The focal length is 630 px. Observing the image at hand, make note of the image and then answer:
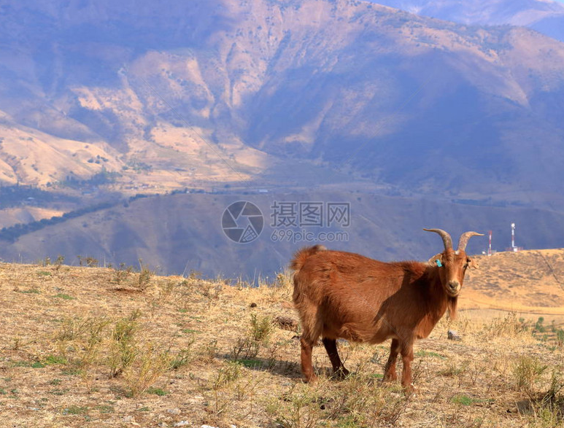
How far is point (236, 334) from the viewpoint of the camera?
406 inches

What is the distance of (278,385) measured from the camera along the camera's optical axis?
7.70 metres

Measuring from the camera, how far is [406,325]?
8049 millimetres

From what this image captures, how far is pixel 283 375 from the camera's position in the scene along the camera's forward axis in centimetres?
831

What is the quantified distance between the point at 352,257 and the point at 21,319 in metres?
5.07

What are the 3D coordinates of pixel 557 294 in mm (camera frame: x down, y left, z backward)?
(4720, -16166, -37117)

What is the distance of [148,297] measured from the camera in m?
12.0

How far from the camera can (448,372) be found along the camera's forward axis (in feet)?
29.1

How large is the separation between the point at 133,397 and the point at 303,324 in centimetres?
243

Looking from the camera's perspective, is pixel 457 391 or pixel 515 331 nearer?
pixel 457 391

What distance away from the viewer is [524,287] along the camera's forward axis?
37.5 metres

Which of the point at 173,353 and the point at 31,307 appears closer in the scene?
the point at 173,353

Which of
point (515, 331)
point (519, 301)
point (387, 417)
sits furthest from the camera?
point (519, 301)

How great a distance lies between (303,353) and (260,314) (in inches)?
149

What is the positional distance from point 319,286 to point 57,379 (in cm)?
331

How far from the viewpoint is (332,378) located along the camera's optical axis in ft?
26.8

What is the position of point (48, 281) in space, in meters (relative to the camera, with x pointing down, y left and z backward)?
(1.32, 4.53, -12.31)

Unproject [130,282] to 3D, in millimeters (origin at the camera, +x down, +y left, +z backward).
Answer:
(1400, 3094, -12939)

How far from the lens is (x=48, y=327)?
9.28 meters

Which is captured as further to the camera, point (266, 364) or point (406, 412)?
point (266, 364)

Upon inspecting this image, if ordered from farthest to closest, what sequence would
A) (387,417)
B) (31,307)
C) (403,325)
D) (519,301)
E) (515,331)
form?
(519,301)
(515,331)
(31,307)
(403,325)
(387,417)

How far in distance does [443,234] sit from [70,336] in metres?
5.11

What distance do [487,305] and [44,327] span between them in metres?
27.4
